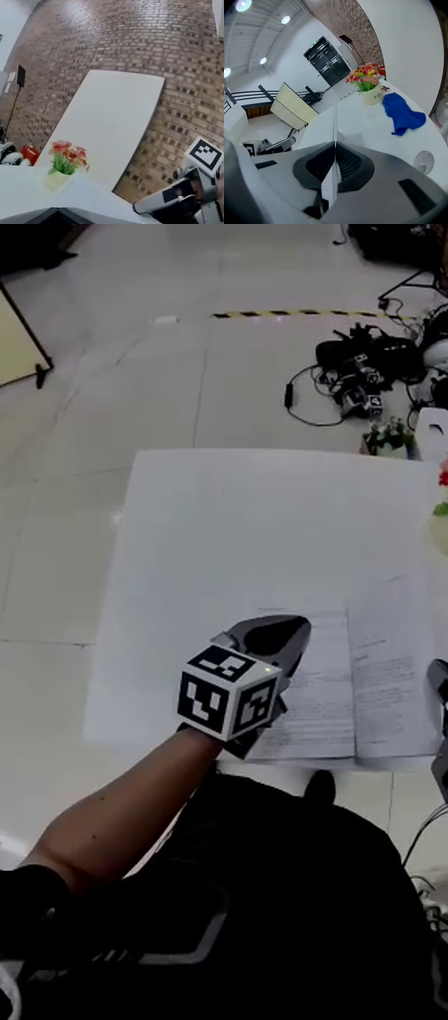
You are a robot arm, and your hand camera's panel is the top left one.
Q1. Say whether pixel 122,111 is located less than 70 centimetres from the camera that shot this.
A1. No.

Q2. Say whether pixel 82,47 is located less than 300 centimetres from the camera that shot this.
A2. Yes.

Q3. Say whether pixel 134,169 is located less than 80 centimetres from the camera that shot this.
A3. No.

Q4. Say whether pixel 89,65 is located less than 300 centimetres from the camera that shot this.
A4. Yes.

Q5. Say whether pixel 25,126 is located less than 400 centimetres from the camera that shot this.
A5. Yes.

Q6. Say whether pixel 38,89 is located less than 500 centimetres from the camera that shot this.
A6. Yes.

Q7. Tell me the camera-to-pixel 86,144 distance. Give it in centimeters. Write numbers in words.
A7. One hundred twelve centimetres.

